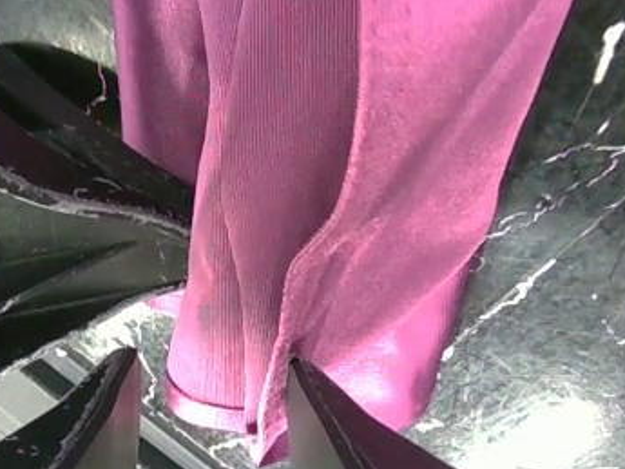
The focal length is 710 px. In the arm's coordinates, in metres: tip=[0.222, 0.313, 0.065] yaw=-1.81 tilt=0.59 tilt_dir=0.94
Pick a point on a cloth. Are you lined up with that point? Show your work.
Cloth: at (339, 8)
Spot straight below the gripper: (226, 349)
Error right in the image ≈ 0.014 m
Error up in the image ≈ 0.071 m
Image right, in the arm's axes = (cos(yaw), sin(yaw)) = (cos(-1.81), sin(-1.81)) = (-0.237, -0.972)
Image up, in the arm's axes = (-sin(yaw), cos(yaw)) = (0.972, -0.237)
Move = error right × image right + error up × image up = 0.014 × (-0.237, -0.972) + 0.071 × (0.972, -0.237) = (0.066, -0.030) m
New position = tip + move = (0.222, 0.313) + (0.066, -0.030) = (0.288, 0.283) m
Distance to move = √(0.066² + (-0.030)²) = 0.072 m
Lined up (within 0.02 m)? 0.072 ≥ 0.02, so no
